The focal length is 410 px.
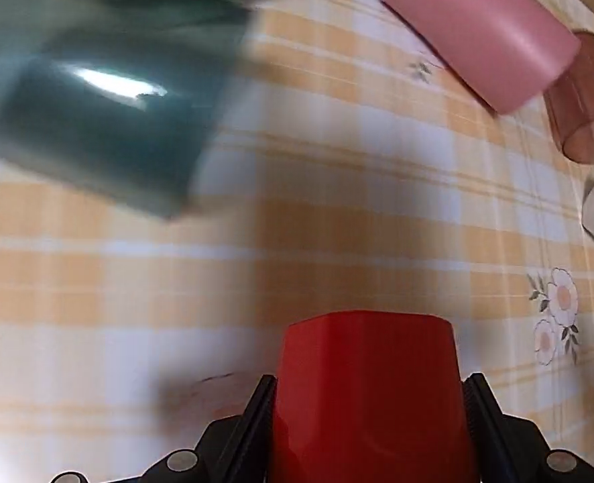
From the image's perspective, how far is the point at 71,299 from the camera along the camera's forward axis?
124 millimetres

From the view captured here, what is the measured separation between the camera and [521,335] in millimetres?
196

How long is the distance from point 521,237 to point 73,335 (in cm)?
22.8

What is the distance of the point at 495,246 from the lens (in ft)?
0.668

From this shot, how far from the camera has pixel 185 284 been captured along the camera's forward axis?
5.54 inches

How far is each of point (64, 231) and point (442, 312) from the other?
16.1 cm

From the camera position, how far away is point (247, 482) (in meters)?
0.078

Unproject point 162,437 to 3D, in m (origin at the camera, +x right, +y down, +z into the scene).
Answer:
(-0.048, 0.064, 0.124)

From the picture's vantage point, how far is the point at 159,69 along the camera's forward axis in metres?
0.086

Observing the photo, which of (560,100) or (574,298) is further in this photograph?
(560,100)

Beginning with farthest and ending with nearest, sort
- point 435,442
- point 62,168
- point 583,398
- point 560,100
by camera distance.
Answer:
point 560,100
point 583,398
point 62,168
point 435,442

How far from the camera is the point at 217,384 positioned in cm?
13.6

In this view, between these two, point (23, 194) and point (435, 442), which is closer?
point (435, 442)

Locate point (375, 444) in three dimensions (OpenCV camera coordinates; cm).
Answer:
(1.5, 4.0, 7.4)

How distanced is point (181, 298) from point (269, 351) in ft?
0.122

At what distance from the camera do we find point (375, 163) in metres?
0.185

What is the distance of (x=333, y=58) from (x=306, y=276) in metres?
0.111

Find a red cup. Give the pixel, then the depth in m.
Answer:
[371,453], 0.073 m
